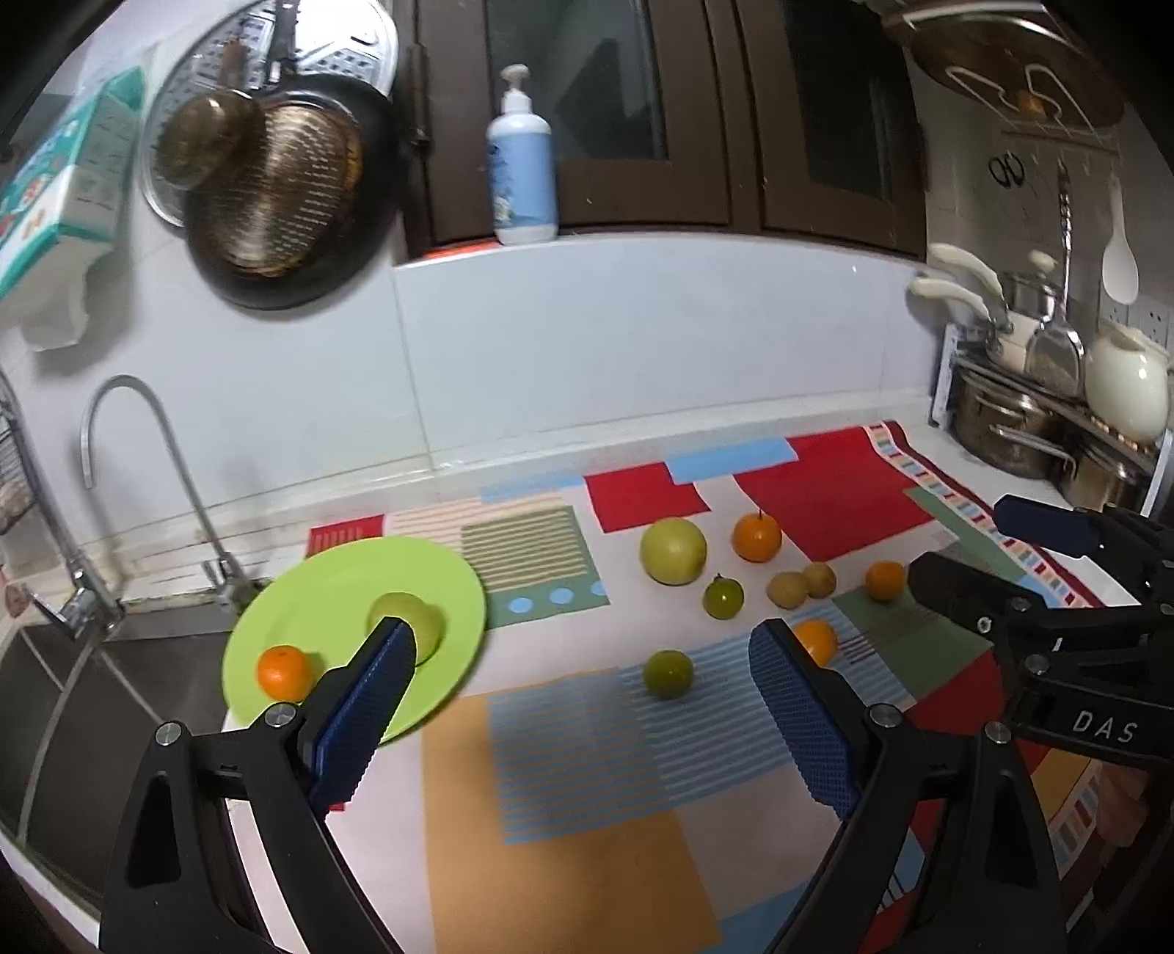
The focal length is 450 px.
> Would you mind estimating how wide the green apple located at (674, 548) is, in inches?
Best guess: 1.9in.
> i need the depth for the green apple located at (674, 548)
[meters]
The green apple located at (674, 548) sits about 0.315m away.
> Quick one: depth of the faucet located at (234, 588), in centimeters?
32.9cm, roughly.
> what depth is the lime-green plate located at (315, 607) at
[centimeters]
That's 32.3cm.
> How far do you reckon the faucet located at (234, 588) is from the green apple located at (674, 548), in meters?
Estimated: 0.399m.
